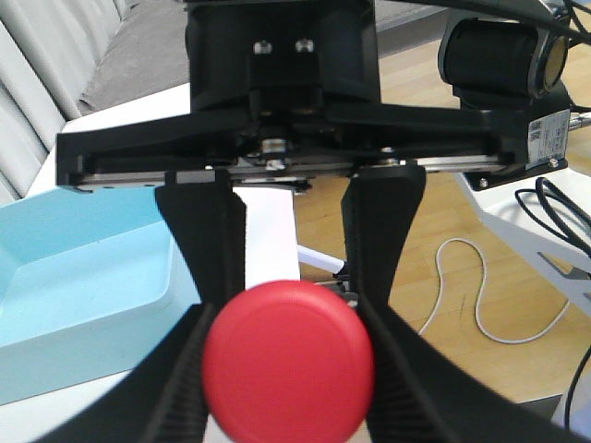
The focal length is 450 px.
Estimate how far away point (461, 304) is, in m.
1.22
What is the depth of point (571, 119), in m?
0.43
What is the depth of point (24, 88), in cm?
89.4
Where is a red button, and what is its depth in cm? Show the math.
Position in the image: (288, 354)
Endpoints: (203, 361), (372, 361)
Size in the image = 372 − 203 = 169 px
True size ≈ 3.9 cm
Depth = focal length × true size / size in the image = 450 × 3.9 / 169 = 10.4 cm
